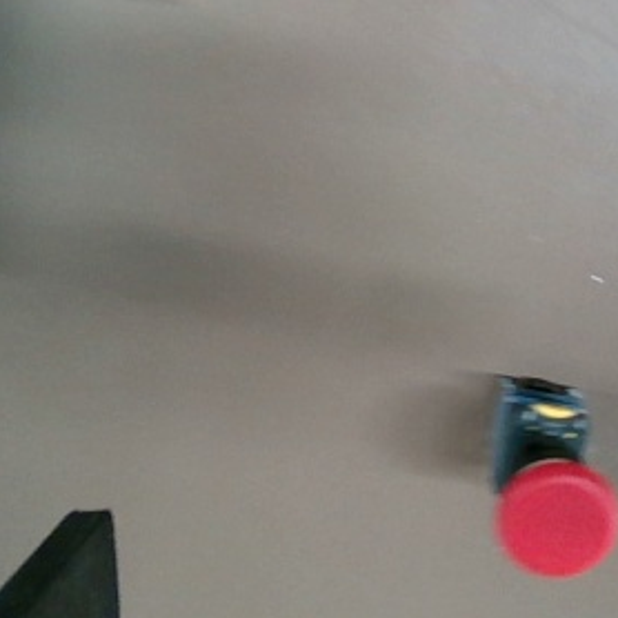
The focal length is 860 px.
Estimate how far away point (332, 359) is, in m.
0.331
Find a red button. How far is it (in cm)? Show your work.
Pixel: (559, 512)
Edge pixels: (559, 461), (559, 576)
Span in pixels = 576 − 461 = 115 px
Real span ≈ 3.6 cm
Depth = focal length × real span / span in pixels = 860 × 3.6 / 115 = 26.9 cm
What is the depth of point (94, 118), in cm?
31.2
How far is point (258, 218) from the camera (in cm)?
32.0
